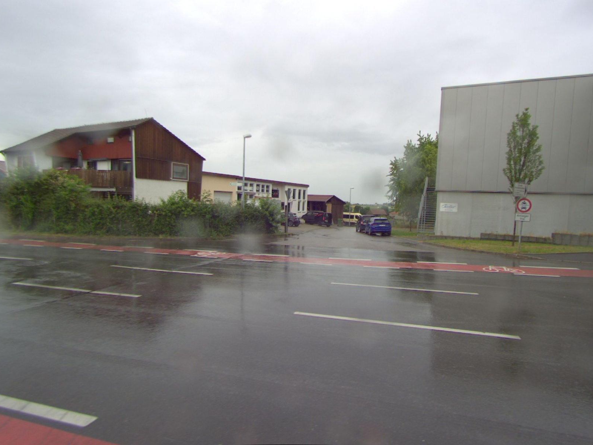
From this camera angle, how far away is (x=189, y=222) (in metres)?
20.7

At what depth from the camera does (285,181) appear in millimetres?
48173

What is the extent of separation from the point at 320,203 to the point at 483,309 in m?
41.9

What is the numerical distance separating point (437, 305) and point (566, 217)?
1036 cm

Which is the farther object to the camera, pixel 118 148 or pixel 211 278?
pixel 118 148

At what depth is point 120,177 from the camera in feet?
92.6

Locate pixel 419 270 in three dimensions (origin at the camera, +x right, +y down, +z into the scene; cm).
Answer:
(338, 126, 1013)

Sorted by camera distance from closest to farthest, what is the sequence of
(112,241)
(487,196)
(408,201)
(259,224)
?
(112,241) → (259,224) → (487,196) → (408,201)

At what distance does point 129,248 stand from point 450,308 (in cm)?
2257

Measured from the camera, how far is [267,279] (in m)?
24.6

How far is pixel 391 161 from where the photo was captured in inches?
3126

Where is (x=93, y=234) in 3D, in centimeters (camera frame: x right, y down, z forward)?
(-1058, 58, 1877)

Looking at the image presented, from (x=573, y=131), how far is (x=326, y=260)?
22466mm

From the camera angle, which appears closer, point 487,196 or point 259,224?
point 259,224

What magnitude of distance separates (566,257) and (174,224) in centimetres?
1794

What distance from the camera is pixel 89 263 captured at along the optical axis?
19156mm

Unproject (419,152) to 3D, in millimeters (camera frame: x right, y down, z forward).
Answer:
(18620, -10110, 55864)

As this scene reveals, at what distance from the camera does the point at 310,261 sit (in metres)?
11.6

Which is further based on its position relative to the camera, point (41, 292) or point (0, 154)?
point (0, 154)

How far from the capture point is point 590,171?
80.0 ft

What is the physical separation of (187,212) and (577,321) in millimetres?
25955

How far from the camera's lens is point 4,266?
68.9 feet

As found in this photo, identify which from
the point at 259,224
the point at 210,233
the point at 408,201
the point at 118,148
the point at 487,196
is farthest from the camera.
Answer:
the point at 408,201
